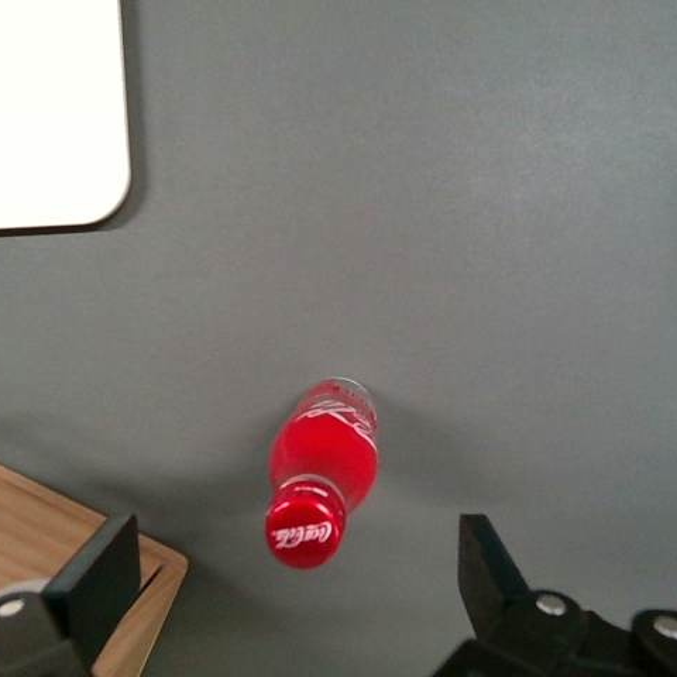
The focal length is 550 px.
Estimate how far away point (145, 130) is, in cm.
35.9
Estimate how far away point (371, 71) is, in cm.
34.9
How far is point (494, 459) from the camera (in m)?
0.367
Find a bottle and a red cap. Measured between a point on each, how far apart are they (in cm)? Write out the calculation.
Bottle: pixel (325, 444), depth ≈ 24.5 cm
Red cap: pixel (306, 515), depth ≈ 19.4 cm
Offset in the image plane ≈ 1.7 cm
Depth offset = 24.5 - 19.4 = 5.1 cm
Straight-line distance = sqrt(offset in the image plane^2 + depth offset^2) = sqrt(1.7^2 + 5.1^2) = 5.4 cm
